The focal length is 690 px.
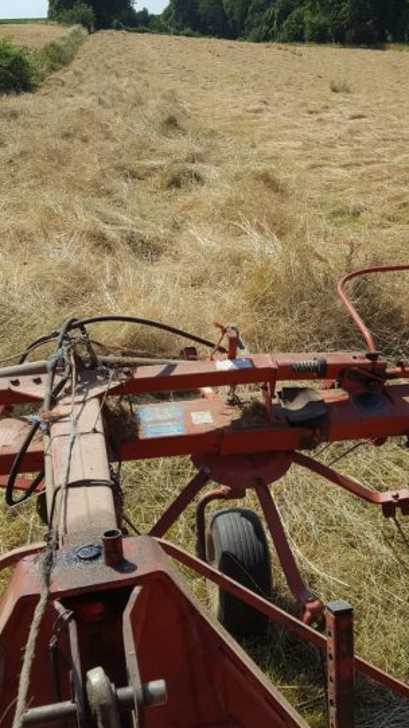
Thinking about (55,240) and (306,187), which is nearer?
(55,240)

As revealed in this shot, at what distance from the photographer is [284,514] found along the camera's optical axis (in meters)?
3.46

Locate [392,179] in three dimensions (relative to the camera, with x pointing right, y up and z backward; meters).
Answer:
(2.49, 2.45, -9.02)

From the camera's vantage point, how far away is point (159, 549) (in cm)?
137

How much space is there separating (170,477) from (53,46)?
105 ft

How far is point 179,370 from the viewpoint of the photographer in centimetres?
238

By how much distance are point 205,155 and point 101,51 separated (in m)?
29.3

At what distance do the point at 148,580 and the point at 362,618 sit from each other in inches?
72.7

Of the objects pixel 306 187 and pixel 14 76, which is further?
pixel 14 76

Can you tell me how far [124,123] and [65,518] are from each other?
11.5 m

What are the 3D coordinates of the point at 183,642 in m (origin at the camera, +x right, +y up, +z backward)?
(-0.04, -0.56, -1.41)

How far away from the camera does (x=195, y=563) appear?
5.13 ft

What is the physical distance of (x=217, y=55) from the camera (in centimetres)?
3434

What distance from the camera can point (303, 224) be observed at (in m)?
6.75

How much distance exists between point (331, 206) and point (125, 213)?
2426 mm

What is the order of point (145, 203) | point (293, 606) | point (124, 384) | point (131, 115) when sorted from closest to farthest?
point (124, 384), point (293, 606), point (145, 203), point (131, 115)

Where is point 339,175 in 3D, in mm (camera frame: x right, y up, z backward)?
(1850, 2577, -9306)

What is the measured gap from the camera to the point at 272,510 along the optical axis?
7.94 ft

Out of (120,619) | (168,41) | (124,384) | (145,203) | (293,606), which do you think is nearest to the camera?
(120,619)

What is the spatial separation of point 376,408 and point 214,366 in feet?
1.94

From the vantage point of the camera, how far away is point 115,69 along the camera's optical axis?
24733mm

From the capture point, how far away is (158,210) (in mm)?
7789

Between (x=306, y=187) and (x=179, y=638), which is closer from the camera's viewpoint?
(x=179, y=638)
